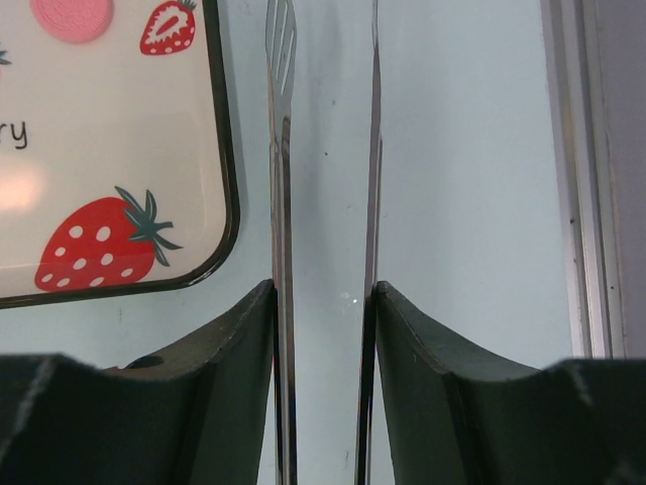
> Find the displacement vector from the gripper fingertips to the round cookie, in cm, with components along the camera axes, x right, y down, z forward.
(-15.1, -15.1, 8.4)
